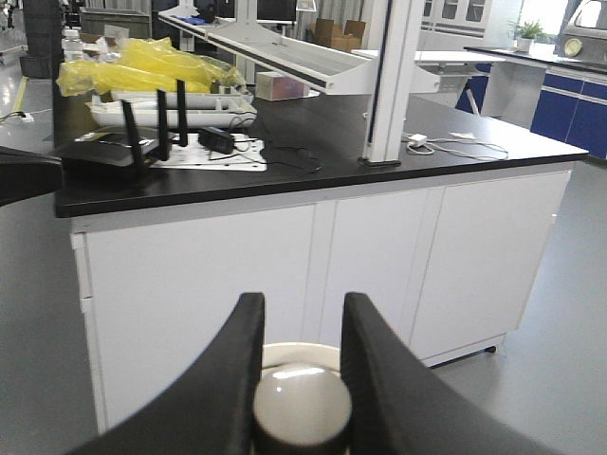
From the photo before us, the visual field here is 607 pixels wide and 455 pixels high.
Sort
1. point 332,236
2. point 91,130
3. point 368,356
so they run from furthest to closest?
point 91,130, point 332,236, point 368,356

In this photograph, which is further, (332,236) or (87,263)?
(332,236)

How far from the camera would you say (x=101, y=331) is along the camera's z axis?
0.979 meters

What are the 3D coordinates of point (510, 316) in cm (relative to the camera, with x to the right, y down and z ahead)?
(71.6, 37.1, 167.5)

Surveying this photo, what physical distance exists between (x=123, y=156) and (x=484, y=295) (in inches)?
46.99

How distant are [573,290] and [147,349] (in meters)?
2.014

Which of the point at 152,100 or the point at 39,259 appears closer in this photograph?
the point at 152,100

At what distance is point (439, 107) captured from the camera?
185.6 centimetres

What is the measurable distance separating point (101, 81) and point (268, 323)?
898 millimetres

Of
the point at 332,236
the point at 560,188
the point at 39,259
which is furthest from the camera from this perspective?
the point at 39,259

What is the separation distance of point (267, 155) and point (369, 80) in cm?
30.2

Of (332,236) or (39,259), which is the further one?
(39,259)

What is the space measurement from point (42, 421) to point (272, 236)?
2.857 feet

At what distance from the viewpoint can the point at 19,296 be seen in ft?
5.880

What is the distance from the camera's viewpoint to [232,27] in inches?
72.74

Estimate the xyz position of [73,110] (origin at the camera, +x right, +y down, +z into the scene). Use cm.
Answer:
(-71.2, -30.7, 142.4)

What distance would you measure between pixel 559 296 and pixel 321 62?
157.9 cm

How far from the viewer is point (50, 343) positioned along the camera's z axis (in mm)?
1578

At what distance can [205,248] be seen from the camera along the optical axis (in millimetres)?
1004

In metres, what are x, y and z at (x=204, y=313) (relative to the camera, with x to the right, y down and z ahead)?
(-0.238, 0.234, 1.075)

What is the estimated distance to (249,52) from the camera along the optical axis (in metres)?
1.459

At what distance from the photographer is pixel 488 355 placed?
69.04 inches

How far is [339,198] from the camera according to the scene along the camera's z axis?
1.102m
